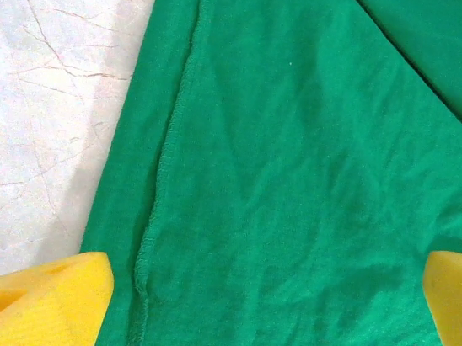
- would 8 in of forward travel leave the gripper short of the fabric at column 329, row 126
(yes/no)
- no
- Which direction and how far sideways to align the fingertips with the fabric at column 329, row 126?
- About 1.4 in to the right.
